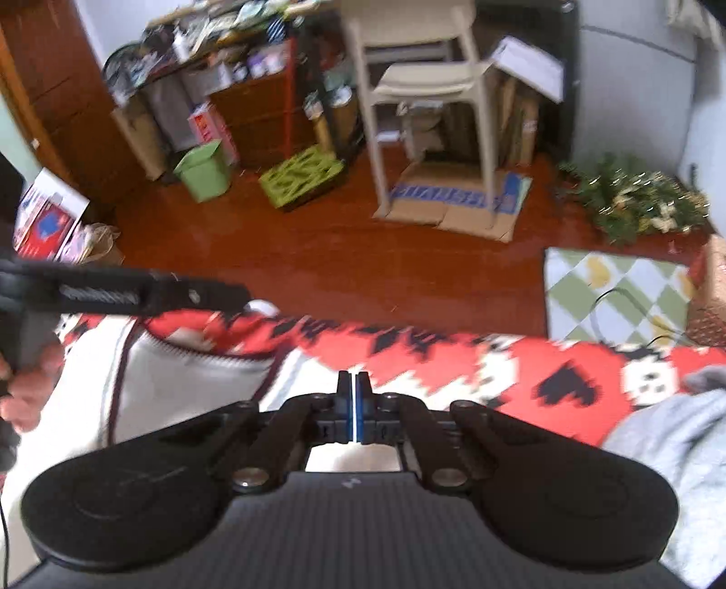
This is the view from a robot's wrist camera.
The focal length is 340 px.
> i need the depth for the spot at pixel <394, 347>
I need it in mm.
213 millimeters
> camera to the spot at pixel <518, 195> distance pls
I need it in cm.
102.9 centimeters
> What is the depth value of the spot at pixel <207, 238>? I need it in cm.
133.8 centimeters
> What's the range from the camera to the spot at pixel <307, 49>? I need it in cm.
98.4 centimeters
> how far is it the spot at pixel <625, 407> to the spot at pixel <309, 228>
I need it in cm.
113.8 centimeters
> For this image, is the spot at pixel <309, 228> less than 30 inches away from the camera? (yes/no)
no
